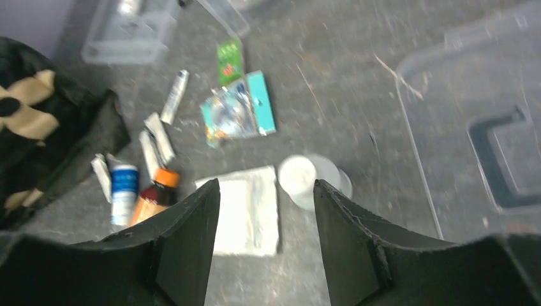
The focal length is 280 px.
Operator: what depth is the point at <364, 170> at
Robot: 27.4 cm.
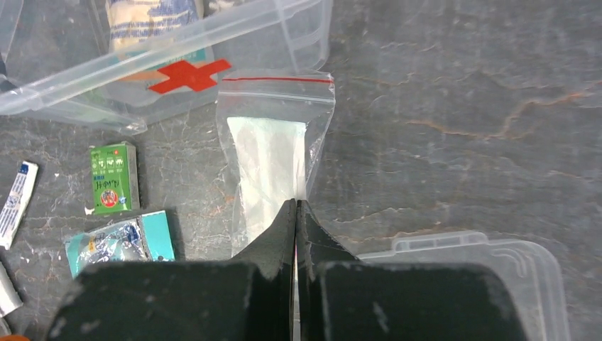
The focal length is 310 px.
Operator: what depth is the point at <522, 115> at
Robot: 25.5 cm.
